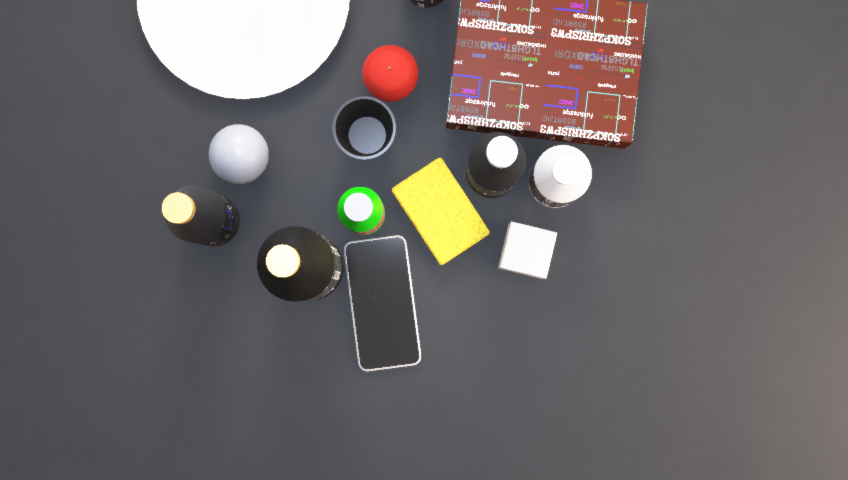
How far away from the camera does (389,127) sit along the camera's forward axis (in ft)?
5.113

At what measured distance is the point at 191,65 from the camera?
1.591 meters

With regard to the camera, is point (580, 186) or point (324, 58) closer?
point (580, 186)

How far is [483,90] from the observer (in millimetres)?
1543

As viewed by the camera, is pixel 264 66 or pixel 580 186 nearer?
pixel 580 186

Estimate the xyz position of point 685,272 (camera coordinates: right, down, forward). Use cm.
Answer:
(29.8, 3.7, 159.4)

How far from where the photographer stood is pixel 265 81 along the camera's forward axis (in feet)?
5.212

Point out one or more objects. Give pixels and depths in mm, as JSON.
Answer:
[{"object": "cup", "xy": [364, 127], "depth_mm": 1598}]

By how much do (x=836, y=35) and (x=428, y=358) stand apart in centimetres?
59.6

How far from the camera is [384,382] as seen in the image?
5.219ft

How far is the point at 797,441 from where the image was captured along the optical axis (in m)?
1.586

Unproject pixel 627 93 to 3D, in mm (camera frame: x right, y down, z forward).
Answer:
(224, -161, 1542)

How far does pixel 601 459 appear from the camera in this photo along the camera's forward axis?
1586 millimetres

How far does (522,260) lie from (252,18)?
0.416m

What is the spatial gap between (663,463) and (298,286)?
49.2cm

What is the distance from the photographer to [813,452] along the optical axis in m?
1.585

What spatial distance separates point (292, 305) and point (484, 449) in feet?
0.894
